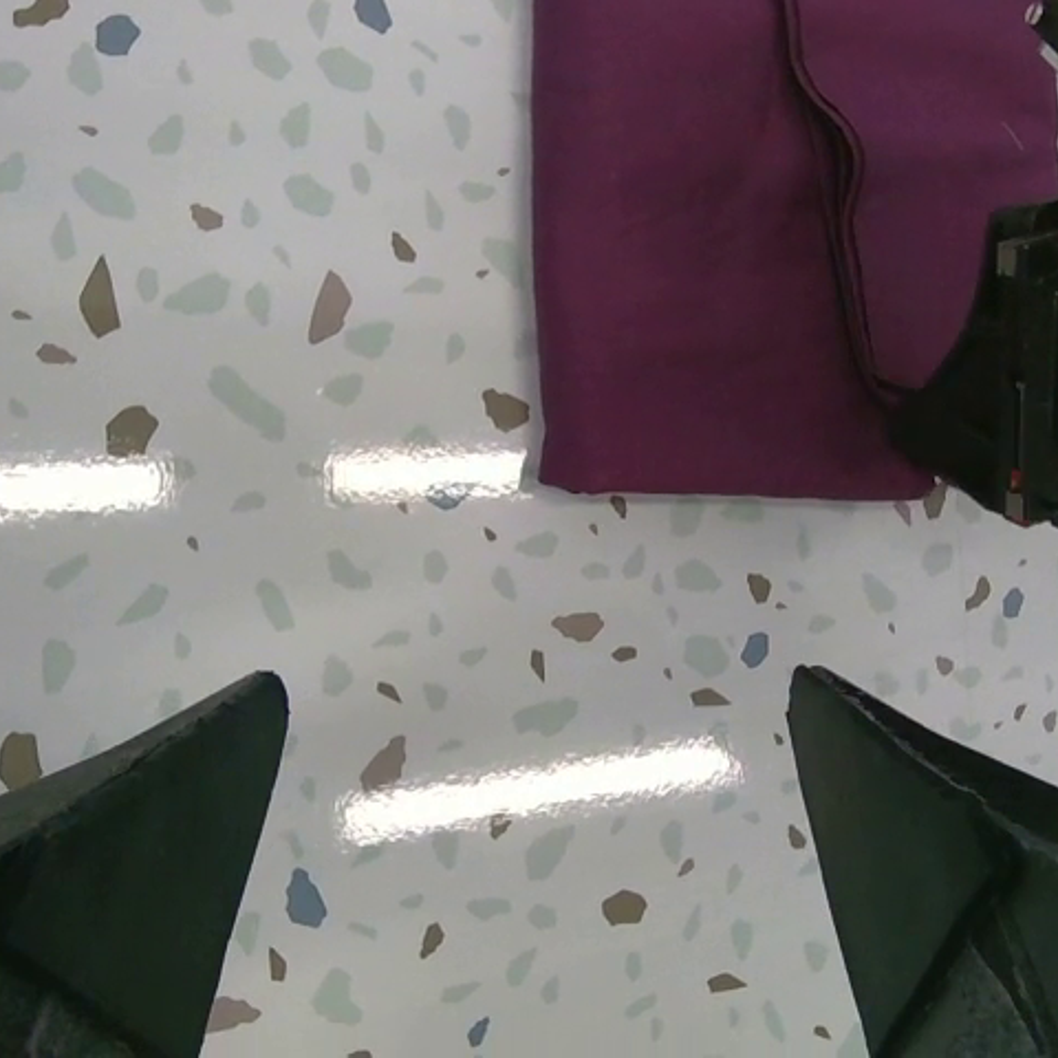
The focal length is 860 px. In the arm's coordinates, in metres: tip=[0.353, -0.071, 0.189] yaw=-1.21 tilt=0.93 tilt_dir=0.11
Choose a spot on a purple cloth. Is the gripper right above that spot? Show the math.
Purple cloth: pixel (726, 241)
Where the gripper would land: (401, 625)
Offset right in the image ≈ 0.122 m
Offset up in the image ≈ 0.152 m
Image right, in the arm's axes = (cos(yaw), sin(yaw)) = (cos(-1.21), sin(-1.21)) = (0.353, -0.936)
Image up, in the arm's axes = (-sin(yaw), cos(yaw)) = (0.936, 0.353)
Move = offset right × image right + offset up × image up = 0.122 × (0.353, -0.936) + 0.152 × (0.936, 0.353) = (0.185, -0.061) m
Target = tip + move = (0.353, -0.071) + (0.185, -0.061) = (0.538, -0.132) m
Distance to move = √(0.185² + (-0.061)²) = 0.195 m
Lined up (within 0.02 m)? 0.195 ≥ 0.02, so no
